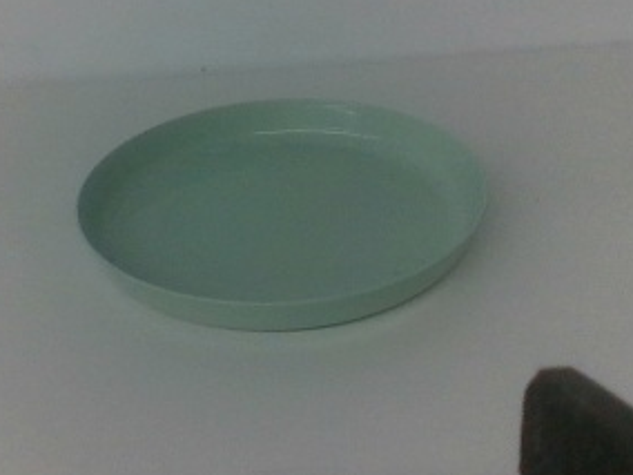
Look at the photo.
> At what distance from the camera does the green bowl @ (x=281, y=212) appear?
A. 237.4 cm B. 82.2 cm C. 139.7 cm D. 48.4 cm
D
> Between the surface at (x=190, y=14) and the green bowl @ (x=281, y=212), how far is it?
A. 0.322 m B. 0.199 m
B
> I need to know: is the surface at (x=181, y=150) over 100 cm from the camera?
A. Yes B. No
B
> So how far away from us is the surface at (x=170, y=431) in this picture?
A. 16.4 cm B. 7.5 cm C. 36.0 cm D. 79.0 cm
C
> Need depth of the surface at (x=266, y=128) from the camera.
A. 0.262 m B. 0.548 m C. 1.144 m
B
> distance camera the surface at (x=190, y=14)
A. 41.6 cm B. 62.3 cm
B
